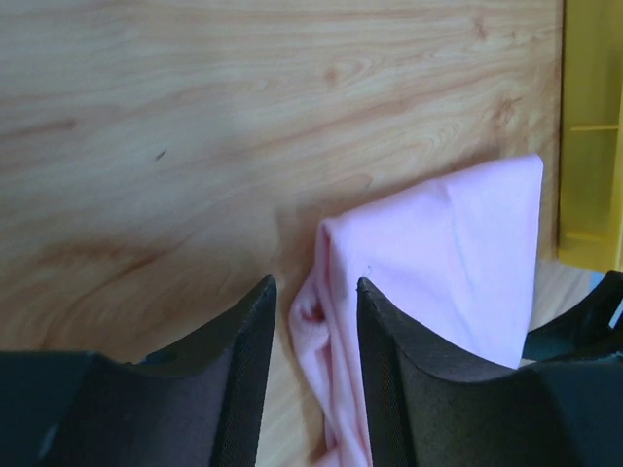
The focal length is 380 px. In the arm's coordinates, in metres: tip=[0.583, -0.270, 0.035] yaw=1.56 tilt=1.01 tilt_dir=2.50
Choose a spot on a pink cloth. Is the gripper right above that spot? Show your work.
Pink cloth: pixel (446, 245)
Going straight down, the gripper lands at: (289, 281)
Offset right in the image ~ 0.102 m
Offset up in the image ~ 0.009 m
Image right, in the arm's axes = (cos(yaw), sin(yaw)) = (cos(1.56), sin(1.56)) = (0.011, 1.000)
Image up, in the arm's axes = (-sin(yaw), cos(yaw)) = (-1.000, 0.011)
Move = offset right * image right + offset up * image up = 0.102 * (0.011, 1.000) + 0.009 * (-1.000, 0.011) = (-0.008, 0.102) m
Target = tip + move = (0.583, -0.270) + (-0.008, 0.102) = (0.575, -0.168) m
Distance to move = sqrt((-0.008)**2 + 0.102**2) = 0.102 m
Lined up (within 0.02 m)? 0.102 >= 0.02, so no
